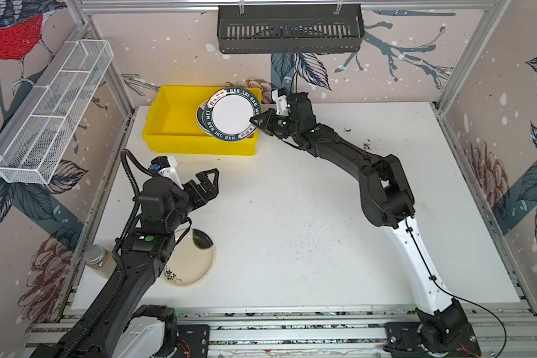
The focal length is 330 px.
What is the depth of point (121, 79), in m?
1.19
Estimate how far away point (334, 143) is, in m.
0.79
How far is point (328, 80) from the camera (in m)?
1.23
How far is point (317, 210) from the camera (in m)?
0.98
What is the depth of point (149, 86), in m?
1.23
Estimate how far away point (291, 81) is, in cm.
123.1
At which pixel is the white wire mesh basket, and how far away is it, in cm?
(33, 154), 71.7 cm
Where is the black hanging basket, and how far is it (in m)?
(242, 28), 0.972 m
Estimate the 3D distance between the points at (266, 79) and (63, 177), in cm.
71.4
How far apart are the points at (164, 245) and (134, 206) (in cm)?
9.5
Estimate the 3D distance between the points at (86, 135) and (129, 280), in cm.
64.1
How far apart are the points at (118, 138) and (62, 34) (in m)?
0.42
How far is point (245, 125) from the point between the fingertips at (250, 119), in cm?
2.3
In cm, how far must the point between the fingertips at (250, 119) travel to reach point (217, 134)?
11.4
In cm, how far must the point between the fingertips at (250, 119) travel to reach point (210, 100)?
14.7
